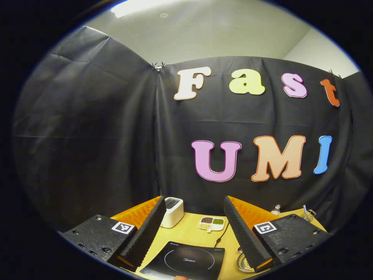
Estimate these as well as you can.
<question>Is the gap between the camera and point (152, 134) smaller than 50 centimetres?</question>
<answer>no</answer>
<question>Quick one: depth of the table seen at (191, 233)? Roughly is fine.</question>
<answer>52 centimetres</answer>
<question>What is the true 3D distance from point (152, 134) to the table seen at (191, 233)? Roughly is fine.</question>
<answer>81 centimetres</answer>
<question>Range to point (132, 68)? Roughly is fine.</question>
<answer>74 centimetres</answer>
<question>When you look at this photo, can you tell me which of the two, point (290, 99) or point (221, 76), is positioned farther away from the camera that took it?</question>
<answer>point (221, 76)</answer>
